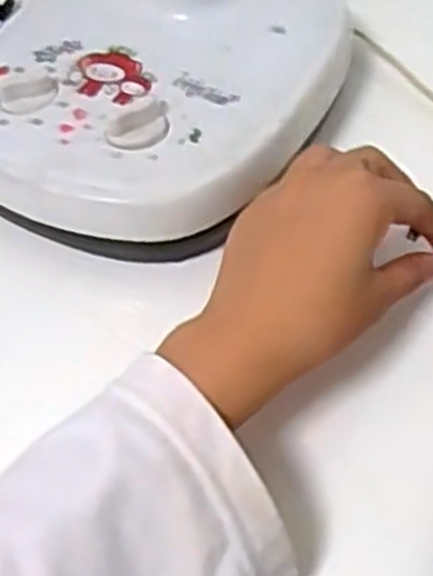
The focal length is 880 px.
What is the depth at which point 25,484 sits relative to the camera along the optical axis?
0.304 m

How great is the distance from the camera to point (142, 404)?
1.017ft

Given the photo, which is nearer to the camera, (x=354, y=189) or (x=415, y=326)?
(x=354, y=189)

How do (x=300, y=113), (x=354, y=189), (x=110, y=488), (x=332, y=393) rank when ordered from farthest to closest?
1. (x=300, y=113)
2. (x=332, y=393)
3. (x=354, y=189)
4. (x=110, y=488)

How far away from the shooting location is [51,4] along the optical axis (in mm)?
501

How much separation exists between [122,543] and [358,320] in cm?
12.8

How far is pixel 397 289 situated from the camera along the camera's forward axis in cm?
37.2

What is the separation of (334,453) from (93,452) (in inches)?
4.51

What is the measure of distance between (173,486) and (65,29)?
0.281m

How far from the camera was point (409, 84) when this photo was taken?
1.652 feet

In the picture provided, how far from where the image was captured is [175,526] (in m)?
0.301

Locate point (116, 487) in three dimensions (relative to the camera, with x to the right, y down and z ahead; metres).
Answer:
(-0.034, 0.067, 0.295)

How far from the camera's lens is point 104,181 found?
0.410 m

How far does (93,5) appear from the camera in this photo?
488mm

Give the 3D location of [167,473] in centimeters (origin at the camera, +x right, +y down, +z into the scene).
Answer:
(-1.7, 6.3, 30.1)

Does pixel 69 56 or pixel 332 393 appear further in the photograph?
pixel 69 56

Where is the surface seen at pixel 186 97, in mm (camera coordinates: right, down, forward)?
(-15, -94, 431)

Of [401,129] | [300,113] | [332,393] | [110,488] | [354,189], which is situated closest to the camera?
[110,488]

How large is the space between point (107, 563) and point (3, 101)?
0.250 m

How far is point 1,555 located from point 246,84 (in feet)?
0.847

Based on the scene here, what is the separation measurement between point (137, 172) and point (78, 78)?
7.6 centimetres

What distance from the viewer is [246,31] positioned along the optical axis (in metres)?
0.467

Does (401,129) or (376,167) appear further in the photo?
(401,129)
